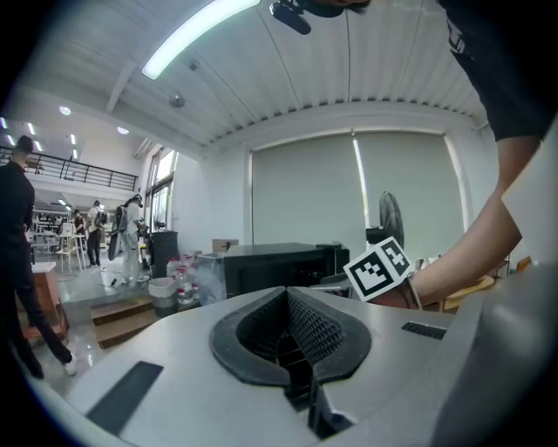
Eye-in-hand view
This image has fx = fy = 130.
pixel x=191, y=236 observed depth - 2.34 m
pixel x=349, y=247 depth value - 1.68 m
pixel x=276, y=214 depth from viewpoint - 2.02 m
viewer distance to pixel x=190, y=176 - 2.46 m
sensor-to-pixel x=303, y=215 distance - 1.89 m
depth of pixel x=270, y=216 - 2.05 m
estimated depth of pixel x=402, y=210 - 1.45 m
